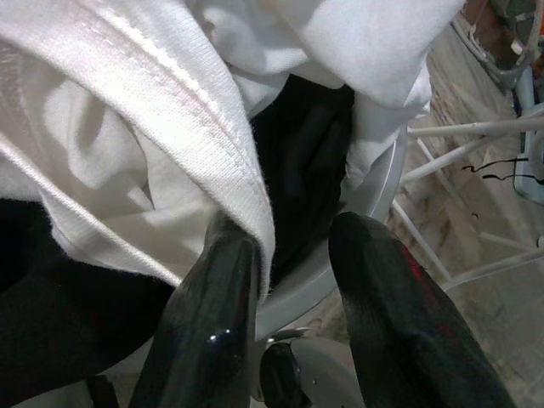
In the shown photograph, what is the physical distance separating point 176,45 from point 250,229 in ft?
0.143

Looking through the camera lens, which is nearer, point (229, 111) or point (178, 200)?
point (229, 111)

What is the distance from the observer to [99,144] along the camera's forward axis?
0.316 ft

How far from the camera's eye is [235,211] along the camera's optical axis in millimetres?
79

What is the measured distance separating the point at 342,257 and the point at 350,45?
6.7 cm

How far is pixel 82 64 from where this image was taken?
2.63 inches

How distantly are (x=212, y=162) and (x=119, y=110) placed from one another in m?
0.022

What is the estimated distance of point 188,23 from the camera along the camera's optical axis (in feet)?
0.245

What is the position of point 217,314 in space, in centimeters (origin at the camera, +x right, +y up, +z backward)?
(-1.0, -1.9, -6.0)

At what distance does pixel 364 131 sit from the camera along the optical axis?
0.173 m

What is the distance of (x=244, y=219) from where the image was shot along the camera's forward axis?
8.1 centimetres

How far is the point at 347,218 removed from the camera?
91mm

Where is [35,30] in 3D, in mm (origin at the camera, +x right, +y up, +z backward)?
(-47, 35, -67)

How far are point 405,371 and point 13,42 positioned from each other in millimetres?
97

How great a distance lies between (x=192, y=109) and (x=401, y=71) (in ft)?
0.244

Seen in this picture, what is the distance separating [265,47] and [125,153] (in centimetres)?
5.6

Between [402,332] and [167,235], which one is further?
[167,235]

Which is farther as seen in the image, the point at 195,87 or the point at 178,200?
the point at 178,200

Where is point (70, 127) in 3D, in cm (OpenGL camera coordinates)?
(-5.5, 2.1, -9.2)

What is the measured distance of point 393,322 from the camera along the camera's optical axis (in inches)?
2.34

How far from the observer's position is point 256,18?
0.100 m
